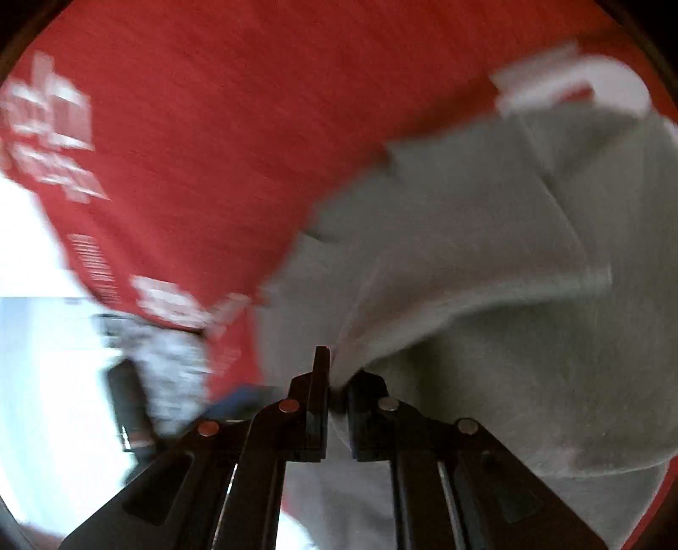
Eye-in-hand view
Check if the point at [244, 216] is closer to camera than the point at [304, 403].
No.

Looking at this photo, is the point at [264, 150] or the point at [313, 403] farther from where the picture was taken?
The point at [264, 150].

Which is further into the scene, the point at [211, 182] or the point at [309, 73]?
The point at [211, 182].

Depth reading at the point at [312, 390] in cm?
8.1 cm.

